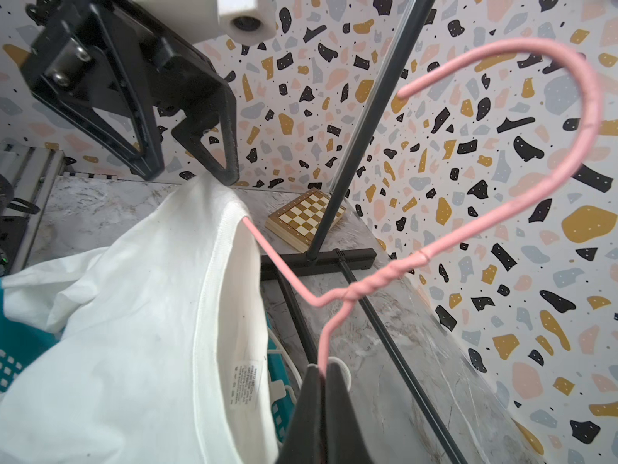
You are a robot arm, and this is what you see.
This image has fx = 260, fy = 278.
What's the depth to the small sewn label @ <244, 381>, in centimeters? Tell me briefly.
Approximately 16.7 cm.
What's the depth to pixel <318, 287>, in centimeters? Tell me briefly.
Approximately 55.3 cm.
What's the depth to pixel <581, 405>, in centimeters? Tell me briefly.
Approximately 41.5 cm.
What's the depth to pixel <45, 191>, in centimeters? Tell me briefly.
Approximately 49.0 cm.
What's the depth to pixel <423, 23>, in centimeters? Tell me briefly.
Approximately 33.0 cm.
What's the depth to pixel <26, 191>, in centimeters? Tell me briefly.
Approximately 47.7 cm.
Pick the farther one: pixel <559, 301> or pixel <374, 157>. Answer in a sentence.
My answer is pixel <374, 157>.
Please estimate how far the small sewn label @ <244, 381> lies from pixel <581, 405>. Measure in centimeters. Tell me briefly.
Estimated: 59.2 cm.
